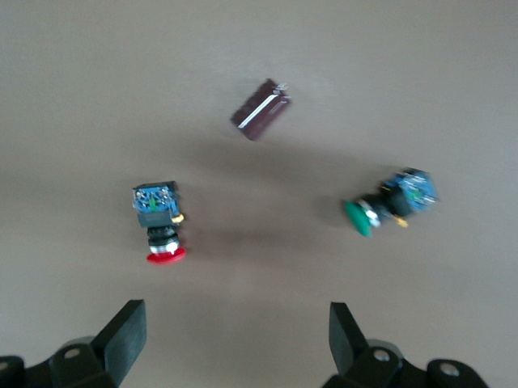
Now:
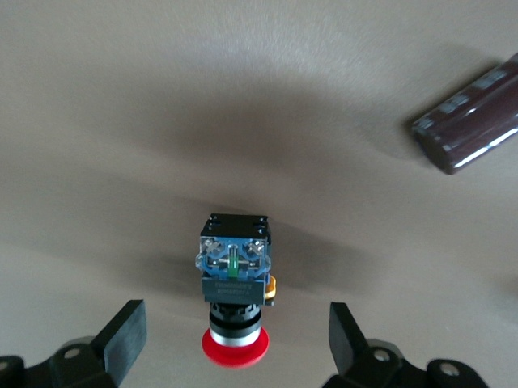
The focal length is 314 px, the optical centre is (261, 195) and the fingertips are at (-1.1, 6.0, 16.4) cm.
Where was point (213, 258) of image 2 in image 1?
[141, 202]
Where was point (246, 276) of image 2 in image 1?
[160, 209]
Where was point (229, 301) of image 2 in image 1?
[154, 225]
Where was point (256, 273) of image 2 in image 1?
[165, 207]
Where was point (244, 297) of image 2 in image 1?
[161, 221]
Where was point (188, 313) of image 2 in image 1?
[141, 249]
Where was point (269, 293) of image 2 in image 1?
[176, 219]
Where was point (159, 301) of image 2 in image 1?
[123, 243]
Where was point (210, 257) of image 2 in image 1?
[140, 201]
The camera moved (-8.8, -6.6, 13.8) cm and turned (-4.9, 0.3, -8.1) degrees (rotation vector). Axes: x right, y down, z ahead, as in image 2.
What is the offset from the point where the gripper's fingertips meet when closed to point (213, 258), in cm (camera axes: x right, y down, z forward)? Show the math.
Match in image 1: (141, 202)
Lens distortion: small
Without the rotation = (141, 202) rotated by (4.9, -0.3, 8.1) degrees = (141, 158)
Parallax in y = 158 - 258 = -100 px
Pixels from centre = 158 - 195 = -37 px
Depth = (focal length * move down - pixels from centre * move ahead) / parallax = (314 * (-6.6) - (-37) * 13.8) / (-100) = (-2072.4 - (-510.6)) / (-100) = -1561.8 / (-100) = 15.6 cm
Right of the camera = (x - centre x) * depth / focal length = (213 - 261) * 15.6 / 314 = -2.4 cm
Down from the camera = (y - centre y) * depth / focal length = (258 - 195) * 15.6 / 314 = 3.1 cm
Offset = (right, down, depth) - fingertips = (-2.4, 3.1, 15.6) - (-1.1, 6.0, 16.4) = (-1.3, -2.9, -0.8) cm
Between the fingers? no
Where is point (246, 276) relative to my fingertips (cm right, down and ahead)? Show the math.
Match in image 1: (160, 209)
Lens distortion: small
Without the rotation = (160, 209) rotated by (4.9, -0.3, 8.1) degrees = (159, 168)
Parallax in y = 168 - 276 = -108 px
Pixels from centre = 168 - 195 = -27 px
Depth = (focal length * move down - pixels from centre * move ahead) / parallax = (314 * (-6.6) - (-27) * 13.8) / (-108) = (-2072.4 - (-372.6)) / (-108) = -1699.8 / (-108) = 15.7 cm
Right of the camera = (x - centre x) * depth / focal length = (246 - 261) * 15.7 / 314 = -0.8 cm
Down from the camera = (y - centre y) * depth / focal length = (276 - 195) * 15.7 / 314 = 4.0 cm
Offset = (right, down, depth) - fingertips = (-0.8, 4.0, 15.7) - (-1.1, 6.0, 16.4) = (0.3, -2.0, -0.7) cm
Between the fingers? no
